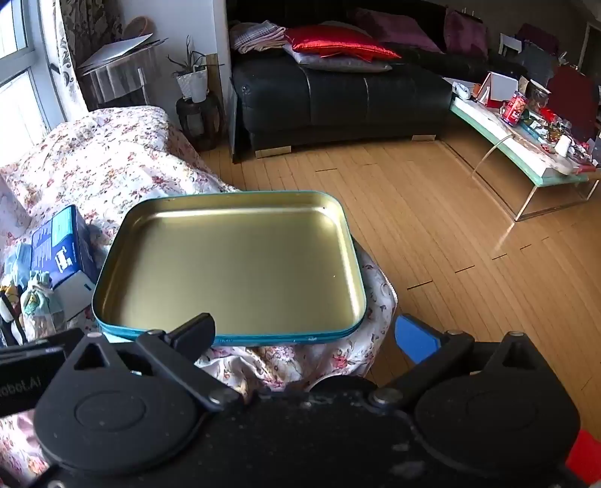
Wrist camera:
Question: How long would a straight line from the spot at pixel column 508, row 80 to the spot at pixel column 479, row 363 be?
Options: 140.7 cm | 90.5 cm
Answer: 140.7 cm

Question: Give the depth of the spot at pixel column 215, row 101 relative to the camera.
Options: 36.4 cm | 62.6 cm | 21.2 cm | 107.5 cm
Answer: 107.5 cm

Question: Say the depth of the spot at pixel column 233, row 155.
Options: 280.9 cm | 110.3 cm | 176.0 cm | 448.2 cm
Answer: 110.3 cm

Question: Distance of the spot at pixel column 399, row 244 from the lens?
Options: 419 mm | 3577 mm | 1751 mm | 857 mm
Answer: 857 mm

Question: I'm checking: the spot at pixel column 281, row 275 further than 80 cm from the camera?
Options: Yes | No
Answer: No

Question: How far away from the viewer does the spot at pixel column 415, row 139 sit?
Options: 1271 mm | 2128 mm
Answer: 1271 mm

